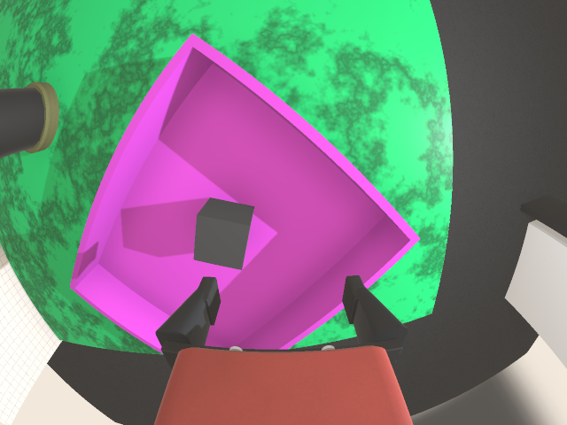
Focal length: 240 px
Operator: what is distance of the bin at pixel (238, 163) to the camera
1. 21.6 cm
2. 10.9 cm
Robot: 1
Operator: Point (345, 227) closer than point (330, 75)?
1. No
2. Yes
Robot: 1
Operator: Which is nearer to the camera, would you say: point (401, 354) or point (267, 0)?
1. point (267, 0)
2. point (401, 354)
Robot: 1
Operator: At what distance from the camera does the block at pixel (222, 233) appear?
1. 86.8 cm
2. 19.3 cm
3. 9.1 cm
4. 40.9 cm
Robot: 2
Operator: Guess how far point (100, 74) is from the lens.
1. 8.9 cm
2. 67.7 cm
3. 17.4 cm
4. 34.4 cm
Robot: 3
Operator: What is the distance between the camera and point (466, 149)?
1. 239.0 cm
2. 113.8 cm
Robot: 2
